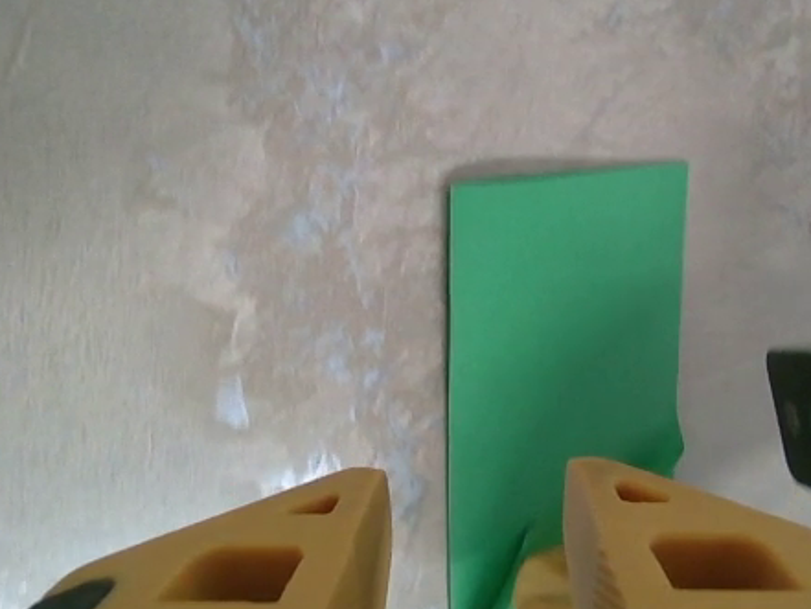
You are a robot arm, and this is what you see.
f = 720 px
[request] What's the horizontal offset of the green paper seen at x=565, y=262 from the tool tip in this view?
[reply] 2.7 centimeters right
[request] How far back from the lens is the green paper seen at x=565, y=262?
[reply] 20.6 centimeters
